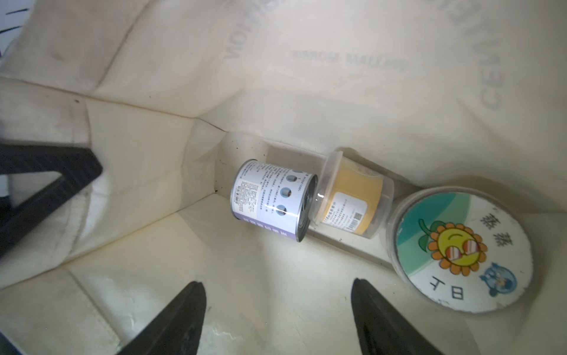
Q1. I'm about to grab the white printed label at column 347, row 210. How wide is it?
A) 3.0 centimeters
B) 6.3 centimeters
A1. A

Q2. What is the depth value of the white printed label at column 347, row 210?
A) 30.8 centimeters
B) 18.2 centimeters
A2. B

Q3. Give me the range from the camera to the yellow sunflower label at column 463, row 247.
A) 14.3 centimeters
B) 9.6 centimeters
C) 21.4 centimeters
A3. A

